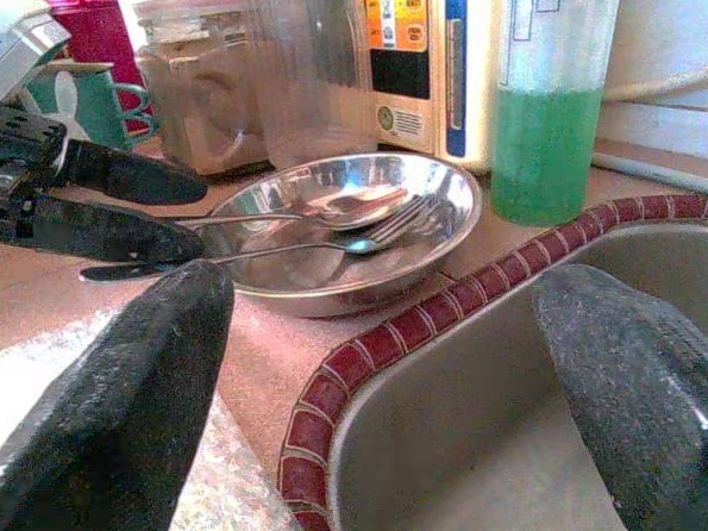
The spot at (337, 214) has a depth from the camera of 313 mm.
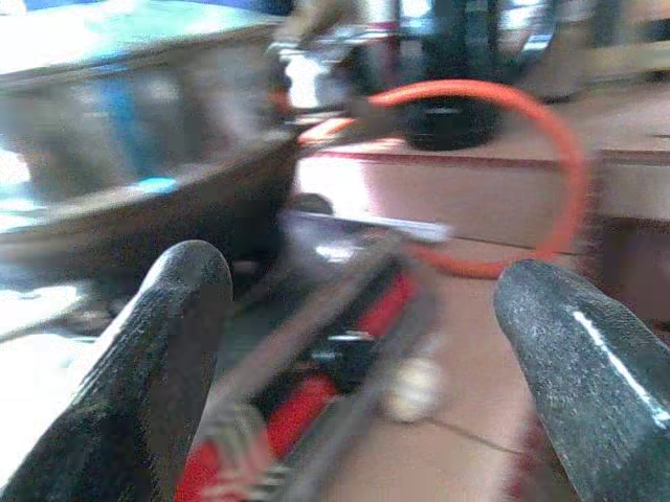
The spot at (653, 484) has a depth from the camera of 55 mm.
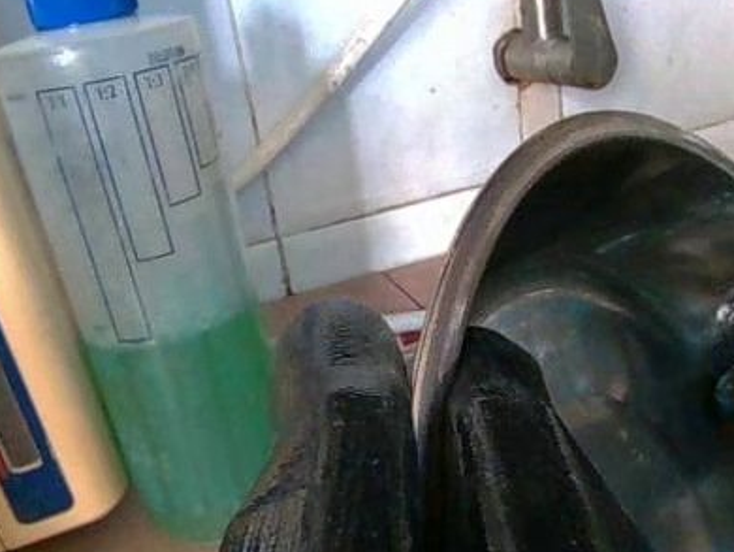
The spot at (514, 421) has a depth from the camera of 72 mm.
